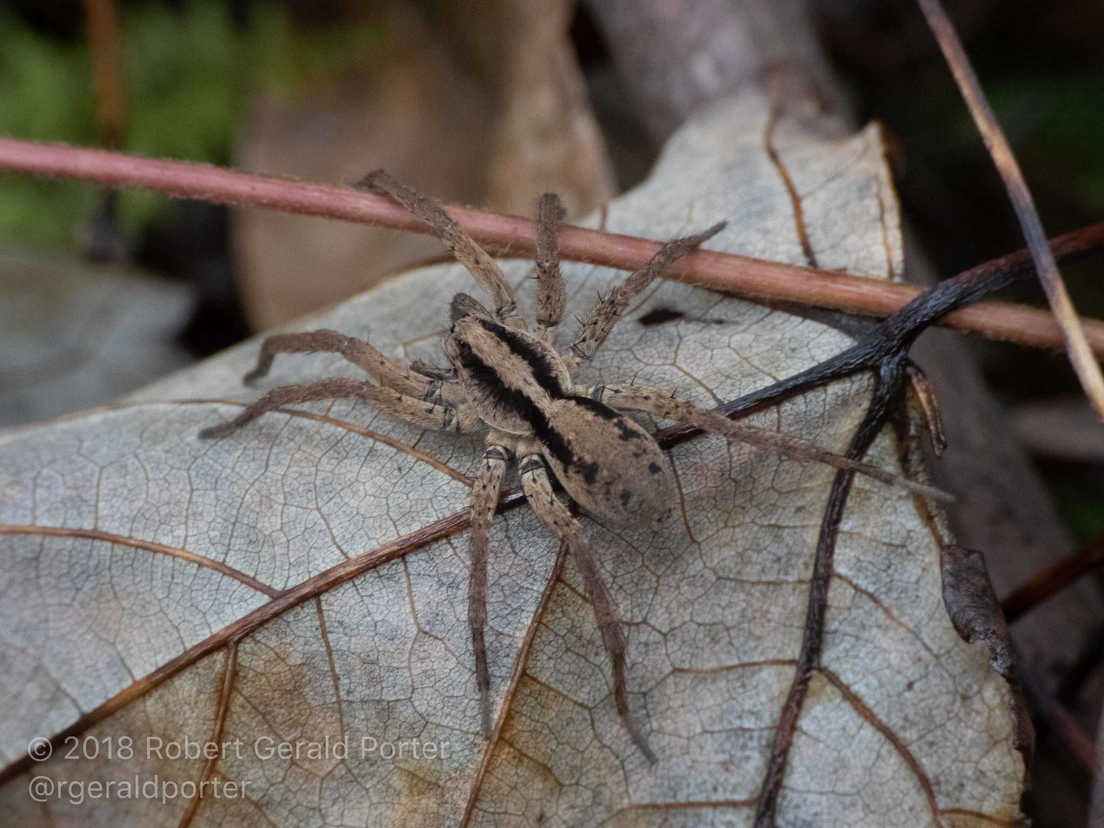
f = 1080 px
How wide is the spider at x=531, y=414 from the gripper's point of view in cm? Just the number.
2.4
Checking: how far is the spider at x=531, y=414 from my camera right now in cm? Just the number.
4.1
